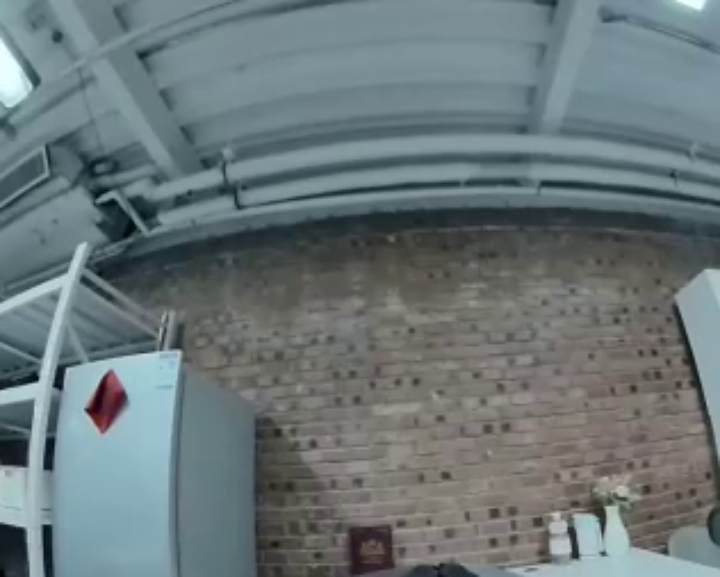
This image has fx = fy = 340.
Of pixel [235, 505] and pixel [484, 176], the one in front from the camera's view is pixel [235, 505].
Measured from the camera, pixel [648, 179] is 1.55m away.
Relative to the camera, pixel [172, 429] sits at a depth of 0.91m.
From the viewpoint of this photo, pixel [208, 283] is 1.96m away.
From the camera's viewpoint, the farther of pixel [183, 272] and pixel [648, 336] is pixel [183, 272].
A string stretched from pixel [183, 272] to pixel [648, 336] would measure 2.56m.
